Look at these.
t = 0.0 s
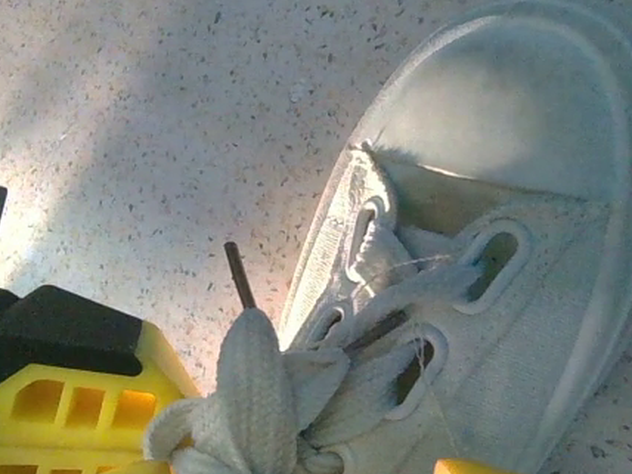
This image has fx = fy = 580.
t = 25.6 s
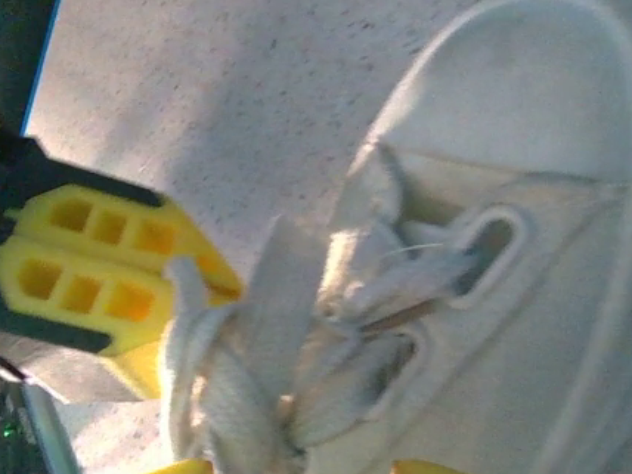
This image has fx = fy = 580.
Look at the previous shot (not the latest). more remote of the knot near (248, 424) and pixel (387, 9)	pixel (387, 9)
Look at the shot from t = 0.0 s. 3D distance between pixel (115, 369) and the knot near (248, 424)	3.7 cm
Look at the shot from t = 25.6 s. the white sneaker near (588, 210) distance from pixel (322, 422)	6.9 cm
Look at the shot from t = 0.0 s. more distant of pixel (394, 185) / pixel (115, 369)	pixel (394, 185)
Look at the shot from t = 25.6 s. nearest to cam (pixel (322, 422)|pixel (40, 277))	pixel (322, 422)
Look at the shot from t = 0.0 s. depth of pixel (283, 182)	24.5 cm
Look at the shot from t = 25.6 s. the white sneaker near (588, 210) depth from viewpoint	11.3 cm
